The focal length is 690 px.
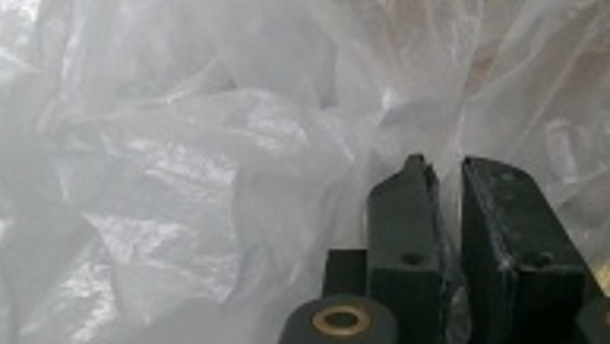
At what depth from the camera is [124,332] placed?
154mm

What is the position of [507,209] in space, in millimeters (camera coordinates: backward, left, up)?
(-91, -28, -5)

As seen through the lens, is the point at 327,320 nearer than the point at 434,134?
Yes

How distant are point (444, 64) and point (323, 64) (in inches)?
1.29

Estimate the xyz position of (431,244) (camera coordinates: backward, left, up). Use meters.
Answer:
(-0.086, -0.016, -0.009)

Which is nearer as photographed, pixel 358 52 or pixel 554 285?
pixel 554 285

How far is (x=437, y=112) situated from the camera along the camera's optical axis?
14.3cm

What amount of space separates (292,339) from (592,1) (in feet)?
0.430

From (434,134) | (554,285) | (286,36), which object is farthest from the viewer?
(286,36)

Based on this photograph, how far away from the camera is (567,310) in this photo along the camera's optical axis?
3.05 inches

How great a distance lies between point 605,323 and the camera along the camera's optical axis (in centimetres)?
7.2

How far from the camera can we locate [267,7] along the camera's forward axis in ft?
0.599

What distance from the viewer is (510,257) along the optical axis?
0.080 meters

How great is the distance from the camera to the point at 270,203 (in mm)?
164

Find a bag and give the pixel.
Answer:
(99,143)

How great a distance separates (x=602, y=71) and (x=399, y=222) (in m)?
0.099

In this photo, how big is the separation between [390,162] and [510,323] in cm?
6.0

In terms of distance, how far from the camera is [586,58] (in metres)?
0.165
